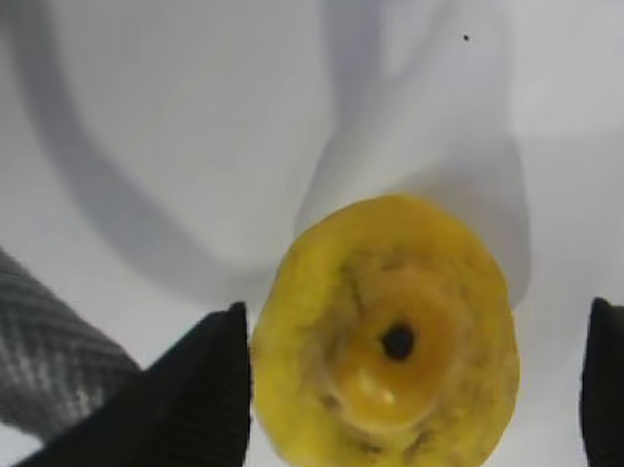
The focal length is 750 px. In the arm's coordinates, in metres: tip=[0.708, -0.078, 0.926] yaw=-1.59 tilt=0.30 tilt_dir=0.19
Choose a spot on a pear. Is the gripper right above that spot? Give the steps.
Pear: at (387, 345)
Going straight down, the gripper lands at: (419, 311)
Gap right in the picture ≈ -0.006 m
Gap up in the picture ≈ -0.006 m
Picture right, in the arm's axes = (cos(yaw), sin(yaw)) = (cos(-1.59), sin(-1.59)) = (-0.019, -1.000)
Picture up, in the arm's axes = (-sin(yaw), cos(yaw)) = (1.000, -0.019)
Move = gap right * picture right + gap up * picture up = -0.006 * (-0.019, -1.000) + (-0.006) * (1.000, -0.019) = (-0.006, 0.006) m
Target = tip + move = (0.708, -0.078) + (-0.006, 0.006) = (0.702, -0.072) m
Distance to move = sqrt((-0.006)^2 + 0.006^2) = 0.008 m
Lined up (within 0.02 m)? 0.008 < 0.02, so yes
